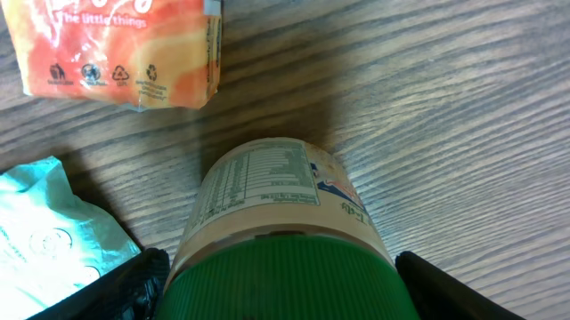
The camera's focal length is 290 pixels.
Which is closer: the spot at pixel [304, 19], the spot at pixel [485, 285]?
spot at pixel [304, 19]
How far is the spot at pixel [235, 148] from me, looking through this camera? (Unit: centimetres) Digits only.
11.7
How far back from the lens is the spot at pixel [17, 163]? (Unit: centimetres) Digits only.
11.7
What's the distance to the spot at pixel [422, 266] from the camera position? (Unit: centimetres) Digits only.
7.9
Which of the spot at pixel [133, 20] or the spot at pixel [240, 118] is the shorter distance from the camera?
spot at pixel [133, 20]
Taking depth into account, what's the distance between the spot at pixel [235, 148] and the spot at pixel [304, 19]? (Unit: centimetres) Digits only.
5.5
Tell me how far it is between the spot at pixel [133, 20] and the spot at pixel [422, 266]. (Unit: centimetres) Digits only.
10.3
